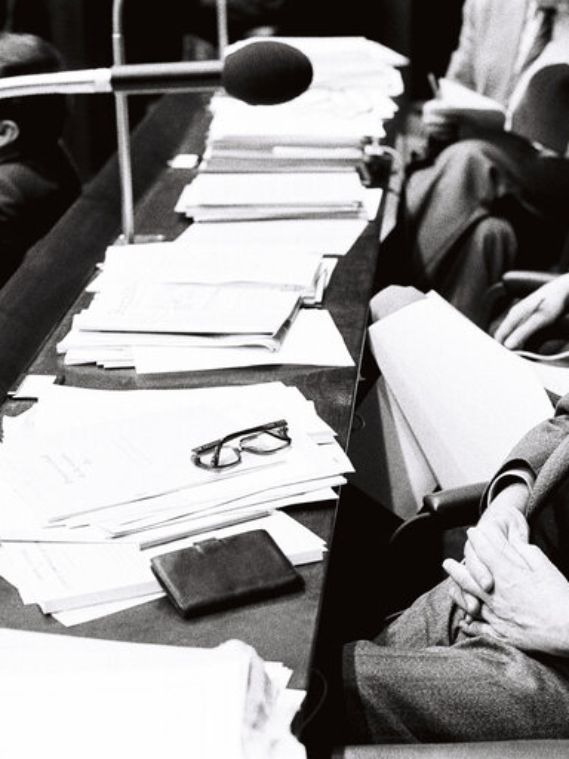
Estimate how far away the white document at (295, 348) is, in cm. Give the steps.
Edge pixels: (132, 350), (345, 343)
True size ≈ 31.8 cm
Size in the image = √((345 - 132)² + (350 - 343)²) = 213 px
Focal length ≈ 1360 px
Depth = focal length × true size / size in the image = 1360 × 31.8 / 213 = 203.0 cm
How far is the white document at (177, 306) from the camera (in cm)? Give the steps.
Edge pixels: (89, 306), (293, 313)
True size ≈ 32.3 cm
Size in the image = √((293 - 89)² + (313 - 306)²) = 204 px
Depth = focal length × true size / size in the image = 1360 × 32.3 / 204 = 215.3 cm
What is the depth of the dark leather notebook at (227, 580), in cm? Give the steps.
Edge pixels: (162, 589), (289, 559)
True size ≈ 13.9 cm
Size in the image = √((289 - 162)² + (589 - 559)²) = 130 px
Depth = focal length × true size / size in the image = 1360 × 13.9 / 130 = 145.4 cm
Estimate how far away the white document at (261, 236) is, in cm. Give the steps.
Edge pixels: (178, 237), (360, 237)
True size ≈ 35.0 cm
Size in the image = 360 - 178 = 182 px
Depth = focal length × true size / size in the image = 1360 × 35.0 / 182 = 261.5 cm
